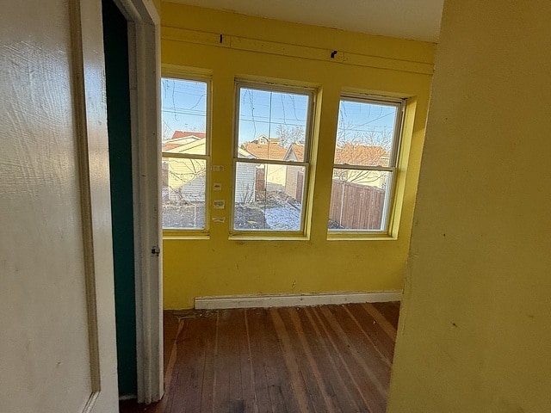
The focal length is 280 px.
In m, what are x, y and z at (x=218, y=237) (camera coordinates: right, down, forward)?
(-0.50, 0.28, 2.42)

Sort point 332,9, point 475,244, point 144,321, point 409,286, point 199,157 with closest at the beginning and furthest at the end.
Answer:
point 475,244 → point 409,286 → point 144,321 → point 332,9 → point 199,157

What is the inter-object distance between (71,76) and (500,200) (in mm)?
872

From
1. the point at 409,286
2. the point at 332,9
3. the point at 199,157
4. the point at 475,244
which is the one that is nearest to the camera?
the point at 475,244

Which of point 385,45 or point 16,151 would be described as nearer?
point 16,151

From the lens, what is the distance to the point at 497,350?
60cm

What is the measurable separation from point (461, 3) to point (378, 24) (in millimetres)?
1721

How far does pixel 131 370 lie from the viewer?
154 cm

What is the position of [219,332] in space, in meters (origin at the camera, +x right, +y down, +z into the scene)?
(-0.45, 1.02, 2.22)

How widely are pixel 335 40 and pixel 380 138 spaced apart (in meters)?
0.98

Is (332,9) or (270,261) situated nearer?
(332,9)

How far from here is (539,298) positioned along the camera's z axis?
0.52 metres

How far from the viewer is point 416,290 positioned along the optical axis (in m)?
0.85

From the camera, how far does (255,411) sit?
1.55 m

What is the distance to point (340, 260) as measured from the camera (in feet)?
8.85

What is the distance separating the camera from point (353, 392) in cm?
172

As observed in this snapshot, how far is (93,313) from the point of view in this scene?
564 mm

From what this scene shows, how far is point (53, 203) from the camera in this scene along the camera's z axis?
424mm

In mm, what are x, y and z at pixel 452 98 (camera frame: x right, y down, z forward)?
(471, -288, 734)

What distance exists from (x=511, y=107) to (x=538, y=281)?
0.36 m

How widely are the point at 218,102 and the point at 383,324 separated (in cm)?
239

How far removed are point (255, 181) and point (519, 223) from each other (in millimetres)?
2070
